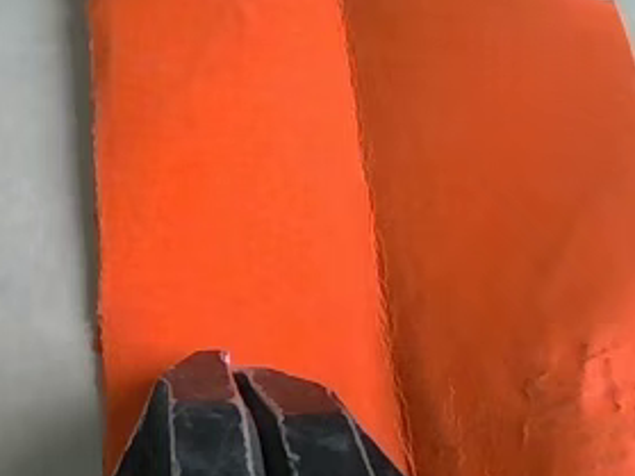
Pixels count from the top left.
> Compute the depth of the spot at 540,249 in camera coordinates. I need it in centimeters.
12.0 centimetres
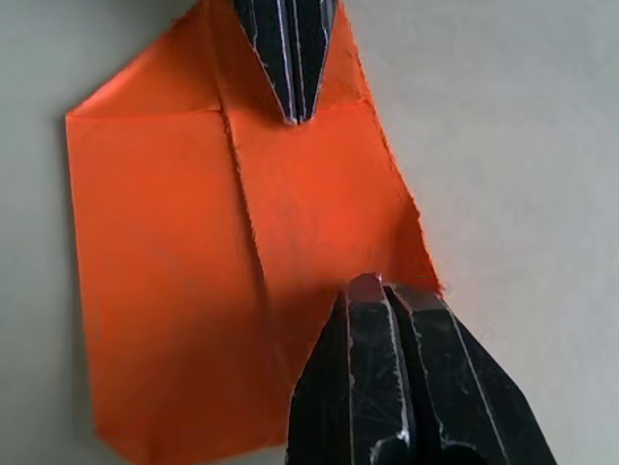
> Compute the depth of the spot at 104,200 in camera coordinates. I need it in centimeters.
11.1 centimetres
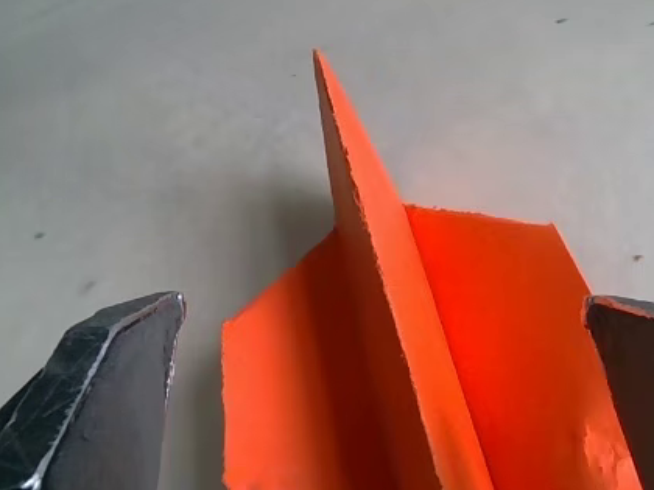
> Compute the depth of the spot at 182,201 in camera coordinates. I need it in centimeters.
20.7 centimetres
